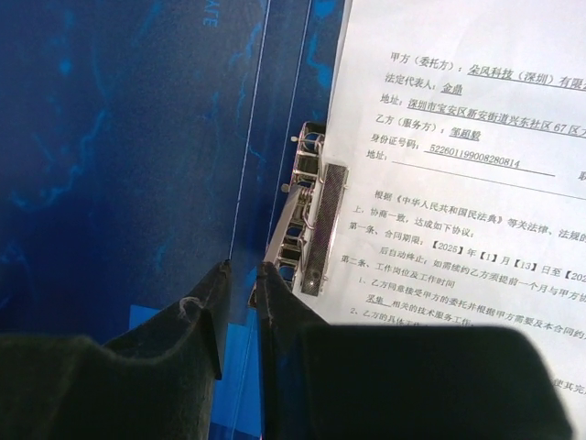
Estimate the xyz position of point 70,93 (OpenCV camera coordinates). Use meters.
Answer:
(-0.114, -0.065, 0.194)

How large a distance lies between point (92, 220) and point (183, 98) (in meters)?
0.085

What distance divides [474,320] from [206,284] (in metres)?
0.155

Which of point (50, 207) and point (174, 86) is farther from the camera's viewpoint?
point (50, 207)

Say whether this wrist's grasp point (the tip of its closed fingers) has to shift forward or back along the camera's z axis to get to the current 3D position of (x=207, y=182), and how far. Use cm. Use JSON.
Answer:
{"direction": "forward", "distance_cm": 5.4}

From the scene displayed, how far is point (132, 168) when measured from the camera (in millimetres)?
203

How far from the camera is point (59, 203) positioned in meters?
0.210

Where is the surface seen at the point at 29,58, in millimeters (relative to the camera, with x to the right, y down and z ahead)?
(-134, -82, 191)

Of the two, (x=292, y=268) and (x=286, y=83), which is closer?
(x=286, y=83)

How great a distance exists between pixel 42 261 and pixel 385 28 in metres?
0.219

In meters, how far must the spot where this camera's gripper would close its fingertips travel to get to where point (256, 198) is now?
0.063

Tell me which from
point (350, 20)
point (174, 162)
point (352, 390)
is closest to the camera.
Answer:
point (352, 390)

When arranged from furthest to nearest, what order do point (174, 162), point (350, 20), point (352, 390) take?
point (174, 162)
point (350, 20)
point (352, 390)

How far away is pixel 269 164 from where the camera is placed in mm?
198

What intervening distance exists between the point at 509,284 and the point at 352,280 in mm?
75

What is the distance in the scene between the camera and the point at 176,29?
184 millimetres

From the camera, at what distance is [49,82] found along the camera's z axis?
0.193 meters

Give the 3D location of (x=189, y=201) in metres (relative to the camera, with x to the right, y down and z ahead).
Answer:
(-0.055, -0.010, 0.205)

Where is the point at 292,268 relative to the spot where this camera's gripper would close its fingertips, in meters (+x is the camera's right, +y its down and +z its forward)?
(0.019, 0.006, 0.061)

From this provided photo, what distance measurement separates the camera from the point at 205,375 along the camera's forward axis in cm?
8.1

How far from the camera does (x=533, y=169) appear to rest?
186 mm

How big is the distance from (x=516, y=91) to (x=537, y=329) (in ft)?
0.379

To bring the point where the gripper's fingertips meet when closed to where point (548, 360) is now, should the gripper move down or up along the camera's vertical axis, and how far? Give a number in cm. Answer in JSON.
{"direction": "down", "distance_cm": 5.1}

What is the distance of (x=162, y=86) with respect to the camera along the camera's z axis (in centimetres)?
19.1

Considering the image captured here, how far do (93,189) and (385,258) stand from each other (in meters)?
0.158

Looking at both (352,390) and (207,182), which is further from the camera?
(207,182)

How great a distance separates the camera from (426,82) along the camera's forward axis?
0.181 meters
